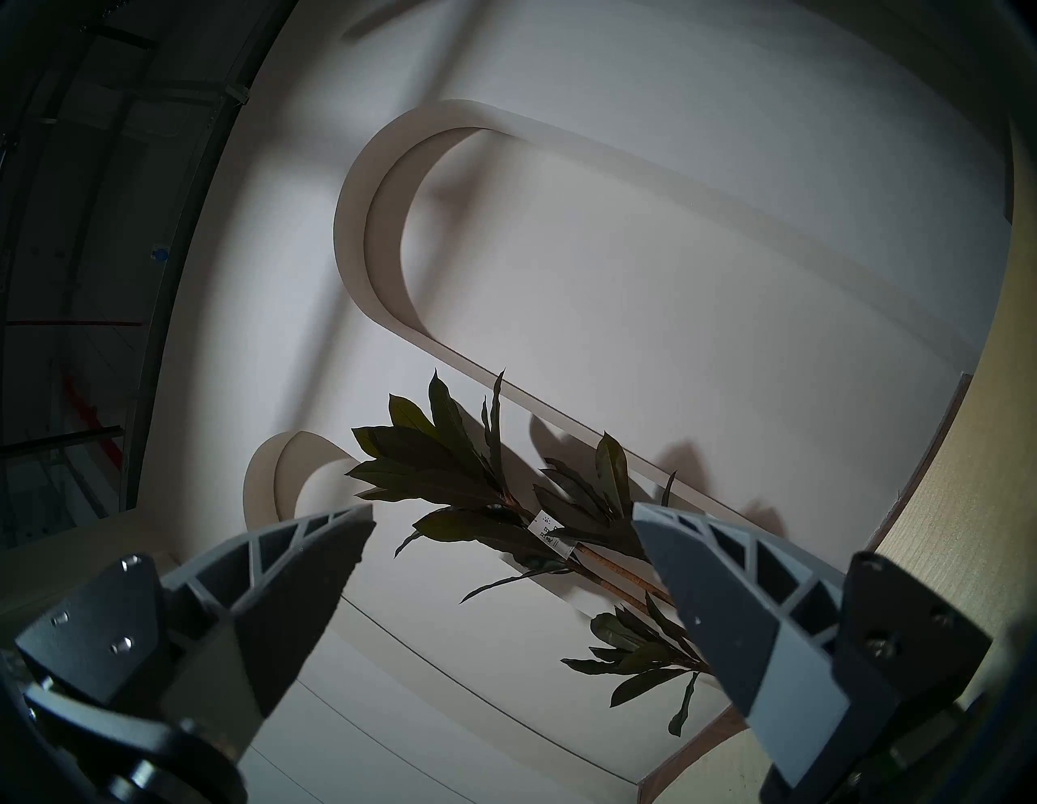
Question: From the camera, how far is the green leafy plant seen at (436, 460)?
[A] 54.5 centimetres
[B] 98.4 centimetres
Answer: B

